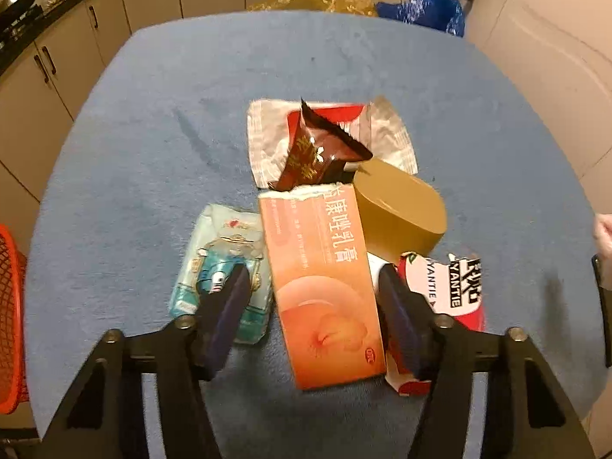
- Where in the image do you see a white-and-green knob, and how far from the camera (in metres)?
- not in view
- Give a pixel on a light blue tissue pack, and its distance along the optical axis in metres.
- x=225, y=254, 0.14 meters
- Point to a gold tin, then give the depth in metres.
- x=398, y=211, 0.14 meters
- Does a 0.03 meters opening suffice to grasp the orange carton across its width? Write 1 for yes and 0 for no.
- 0
